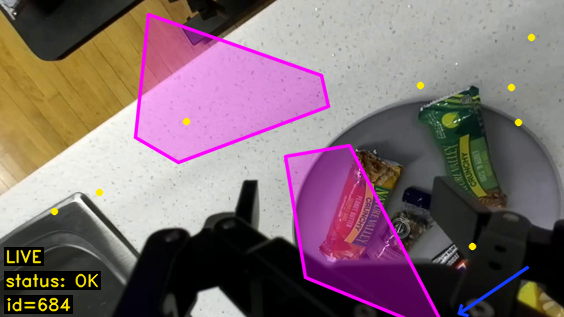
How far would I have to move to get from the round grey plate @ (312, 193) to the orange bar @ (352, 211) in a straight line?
around 4.3cm
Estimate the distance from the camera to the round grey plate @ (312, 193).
around 33.0cm
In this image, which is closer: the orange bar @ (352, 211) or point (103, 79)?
the orange bar @ (352, 211)
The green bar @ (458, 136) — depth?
around 27.9cm
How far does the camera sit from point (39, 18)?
around 38.0cm
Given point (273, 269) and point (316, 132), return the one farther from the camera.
point (316, 132)
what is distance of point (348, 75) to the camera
around 30.3cm
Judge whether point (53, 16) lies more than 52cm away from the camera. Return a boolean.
false
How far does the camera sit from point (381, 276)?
around 8.9cm
